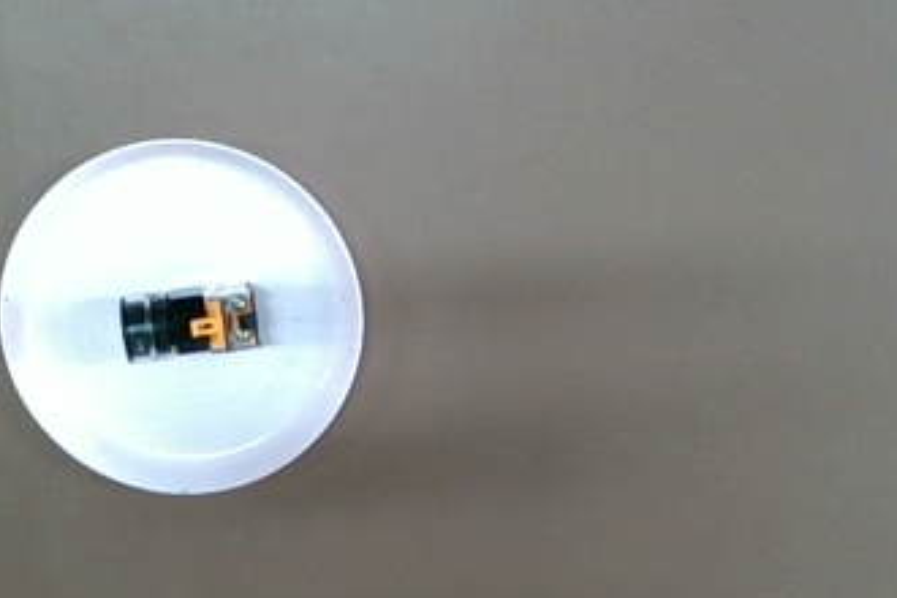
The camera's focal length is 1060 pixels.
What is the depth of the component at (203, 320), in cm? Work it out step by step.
Real span ≈ 6.5 cm
Edge pixels: (124, 330), (256, 314)
Span in the image = sqrt((256 - 124)^2 + (330 - 314)^2) = 133 px
Distance from the camera = focal length * real span / span in the image = 1060 * 6.5 / 133 = 51.8 cm
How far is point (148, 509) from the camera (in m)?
0.579
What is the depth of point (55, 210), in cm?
52.8
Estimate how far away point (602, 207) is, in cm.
54.8
